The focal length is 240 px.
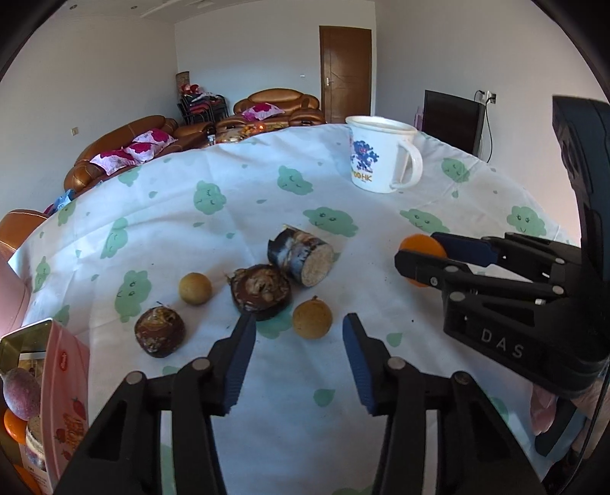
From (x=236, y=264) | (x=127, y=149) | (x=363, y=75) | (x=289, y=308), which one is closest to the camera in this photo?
(x=289, y=308)

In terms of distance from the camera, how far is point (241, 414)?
0.367ft

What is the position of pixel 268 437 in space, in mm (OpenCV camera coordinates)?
(-17, 99, 102)

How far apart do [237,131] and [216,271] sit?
218.0 cm

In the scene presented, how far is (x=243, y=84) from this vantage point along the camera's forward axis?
120.89 inches

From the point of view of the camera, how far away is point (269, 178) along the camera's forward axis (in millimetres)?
320

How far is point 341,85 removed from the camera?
310.7 centimetres

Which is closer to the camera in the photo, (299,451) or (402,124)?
(299,451)

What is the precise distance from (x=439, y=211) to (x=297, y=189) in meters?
0.195

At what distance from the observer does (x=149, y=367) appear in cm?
12.9

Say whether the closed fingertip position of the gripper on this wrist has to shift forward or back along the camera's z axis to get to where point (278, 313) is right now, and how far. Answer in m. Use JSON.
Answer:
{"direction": "forward", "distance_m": 0.035}

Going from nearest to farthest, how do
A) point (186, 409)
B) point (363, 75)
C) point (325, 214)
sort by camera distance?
point (186, 409)
point (325, 214)
point (363, 75)

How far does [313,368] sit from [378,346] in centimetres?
6.3

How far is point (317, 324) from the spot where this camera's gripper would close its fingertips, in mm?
15

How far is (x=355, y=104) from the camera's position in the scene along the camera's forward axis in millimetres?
3335

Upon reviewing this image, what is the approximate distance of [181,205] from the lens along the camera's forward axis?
28.1 cm

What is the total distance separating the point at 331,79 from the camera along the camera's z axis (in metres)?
3.046

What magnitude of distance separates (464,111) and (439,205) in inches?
52.14

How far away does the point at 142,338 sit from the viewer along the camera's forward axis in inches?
4.99

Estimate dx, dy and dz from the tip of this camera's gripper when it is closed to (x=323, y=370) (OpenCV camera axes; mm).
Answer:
(16, 33, 2)

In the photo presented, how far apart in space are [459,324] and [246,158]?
33.1cm

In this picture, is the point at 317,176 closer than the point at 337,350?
No

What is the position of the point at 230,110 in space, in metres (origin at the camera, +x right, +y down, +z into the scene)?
(-1.200, -2.646, 3.370)

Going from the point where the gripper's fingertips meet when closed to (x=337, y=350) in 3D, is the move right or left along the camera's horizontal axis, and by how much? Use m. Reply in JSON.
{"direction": "right", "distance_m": 0.025}

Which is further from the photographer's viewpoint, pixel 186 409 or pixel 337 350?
pixel 337 350

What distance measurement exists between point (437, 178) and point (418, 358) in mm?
291

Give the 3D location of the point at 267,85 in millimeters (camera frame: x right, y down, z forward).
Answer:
(-520, -2960, 3112)
